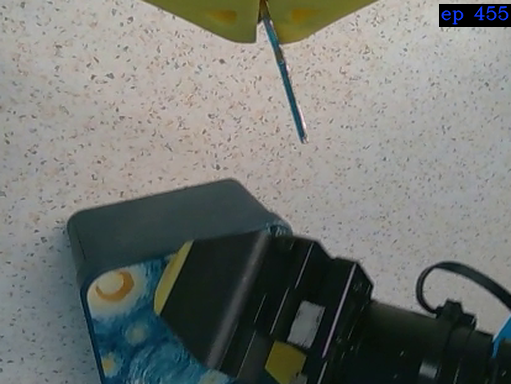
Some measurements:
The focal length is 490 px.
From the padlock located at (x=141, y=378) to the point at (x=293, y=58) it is 0.23 metres.
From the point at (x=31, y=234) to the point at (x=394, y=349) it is 0.23 metres.
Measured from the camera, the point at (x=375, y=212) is 0.44 metres away.
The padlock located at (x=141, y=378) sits 0.30 metres from the camera.
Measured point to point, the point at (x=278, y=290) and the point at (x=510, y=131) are 0.39 metres apart.
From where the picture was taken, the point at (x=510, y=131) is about 0.48 metres away.
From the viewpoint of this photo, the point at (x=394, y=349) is 0.20 metres away.
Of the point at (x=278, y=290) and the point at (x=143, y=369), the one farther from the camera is the point at (x=143, y=369).
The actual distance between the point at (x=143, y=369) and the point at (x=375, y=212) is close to 0.25 metres.
